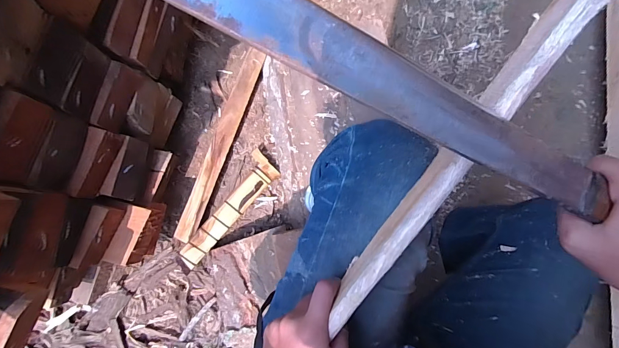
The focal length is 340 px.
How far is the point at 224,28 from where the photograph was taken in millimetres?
198

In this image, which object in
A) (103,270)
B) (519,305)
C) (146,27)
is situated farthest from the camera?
(103,270)

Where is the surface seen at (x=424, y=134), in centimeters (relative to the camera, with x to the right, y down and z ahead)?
(7.2, -2.5, 21.3)

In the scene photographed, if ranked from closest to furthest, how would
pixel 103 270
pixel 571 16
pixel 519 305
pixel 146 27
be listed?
pixel 571 16, pixel 519 305, pixel 146 27, pixel 103 270

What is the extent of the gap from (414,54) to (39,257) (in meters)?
0.987

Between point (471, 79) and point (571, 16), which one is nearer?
point (571, 16)

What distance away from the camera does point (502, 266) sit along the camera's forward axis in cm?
48.6

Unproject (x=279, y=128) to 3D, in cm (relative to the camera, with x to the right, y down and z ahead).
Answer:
(-7.6, -11.6, 87.3)

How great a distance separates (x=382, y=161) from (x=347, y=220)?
69mm

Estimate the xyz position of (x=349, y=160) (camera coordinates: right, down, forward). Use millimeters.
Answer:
(41, -13, 341)

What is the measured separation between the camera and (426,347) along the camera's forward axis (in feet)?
1.542

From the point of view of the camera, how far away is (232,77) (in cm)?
93.1

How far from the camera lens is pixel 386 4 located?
95.2 centimetres

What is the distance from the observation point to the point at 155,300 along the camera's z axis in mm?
879

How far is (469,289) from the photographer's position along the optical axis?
506 millimetres

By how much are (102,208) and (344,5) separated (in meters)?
0.785

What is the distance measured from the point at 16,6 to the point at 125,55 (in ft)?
0.636

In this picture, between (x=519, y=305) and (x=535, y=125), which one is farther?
(x=535, y=125)

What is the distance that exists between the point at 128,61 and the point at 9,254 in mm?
372

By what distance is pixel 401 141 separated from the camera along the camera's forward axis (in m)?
0.323

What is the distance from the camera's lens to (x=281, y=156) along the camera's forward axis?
2.844 ft

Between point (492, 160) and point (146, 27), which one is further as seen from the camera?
point (146, 27)

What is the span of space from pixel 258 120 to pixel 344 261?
25.24 inches
